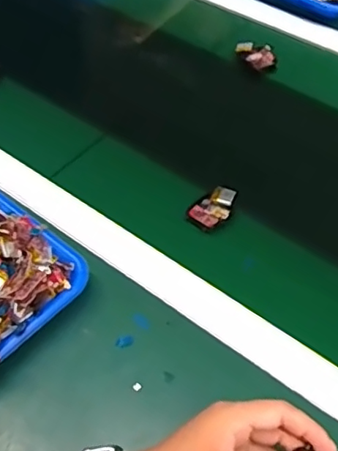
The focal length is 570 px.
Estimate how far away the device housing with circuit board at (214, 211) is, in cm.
59.3
